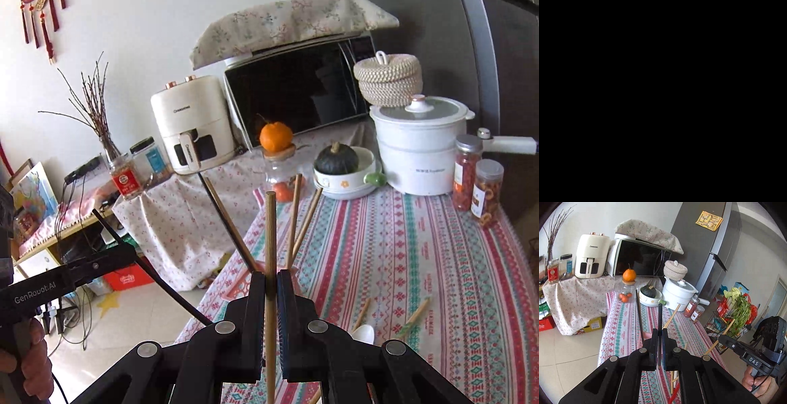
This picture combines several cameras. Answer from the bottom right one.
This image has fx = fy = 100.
<question>What depth would a depth sensor at the camera report for point (629, 301)?</question>
<answer>58.6cm.</answer>
<question>Which is further into the scene, point (689, 231) or point (738, 274)?</question>
<answer>Point (738, 274).</answer>
<question>Quick one: depth of point (738, 277)?</question>
<answer>212.9cm.</answer>
<question>how far away is point (625, 237) from point (738, 274)</question>
<answer>319.0cm.</answer>
<question>Identify whichever of point (611, 379) and point (625, 237) lies farther from the camera.</question>
<answer>Point (625, 237).</answer>
<question>Depth reading at point (718, 275)?</question>
<answer>94.6cm.</answer>
